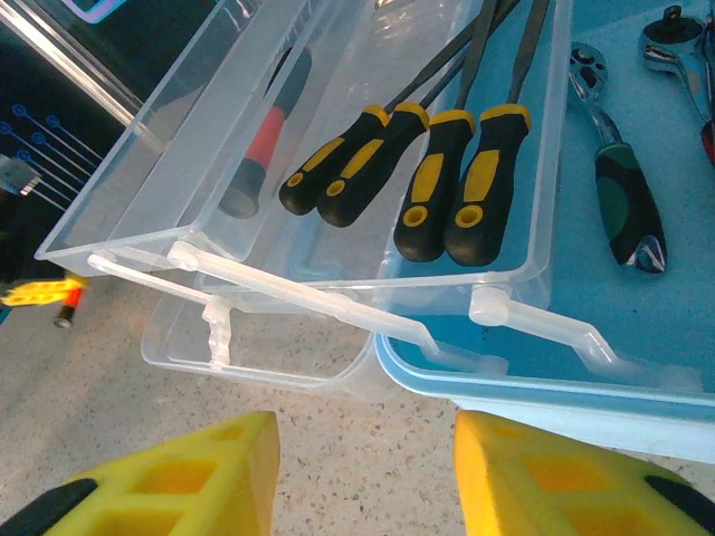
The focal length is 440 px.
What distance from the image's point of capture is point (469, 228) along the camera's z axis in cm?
12.7

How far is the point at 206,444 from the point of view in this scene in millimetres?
74

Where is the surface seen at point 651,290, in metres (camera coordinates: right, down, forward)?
(0.117, 0.007, 0.173)

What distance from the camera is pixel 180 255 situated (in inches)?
5.11

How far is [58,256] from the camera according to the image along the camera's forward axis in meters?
0.179

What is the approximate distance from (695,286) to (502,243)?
9.3 centimetres

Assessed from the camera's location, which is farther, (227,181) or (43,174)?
(43,174)

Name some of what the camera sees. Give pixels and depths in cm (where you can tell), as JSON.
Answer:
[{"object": "ratchet", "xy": [626, 201], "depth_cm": 18.0}, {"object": "clear tray", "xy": [168, 212]}]

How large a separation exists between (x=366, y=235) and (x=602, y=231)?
0.136 metres

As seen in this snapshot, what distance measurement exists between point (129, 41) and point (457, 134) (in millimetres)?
690

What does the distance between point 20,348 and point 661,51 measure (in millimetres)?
632

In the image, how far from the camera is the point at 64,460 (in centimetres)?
32.7

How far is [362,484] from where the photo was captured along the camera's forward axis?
7.70 inches

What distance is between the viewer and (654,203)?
0.181m

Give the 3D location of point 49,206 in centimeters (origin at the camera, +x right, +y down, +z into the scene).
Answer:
(-48.6, -10.5, 68.0)

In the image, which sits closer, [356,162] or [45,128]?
[356,162]

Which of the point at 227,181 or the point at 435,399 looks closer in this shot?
the point at 227,181

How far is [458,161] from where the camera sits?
152mm
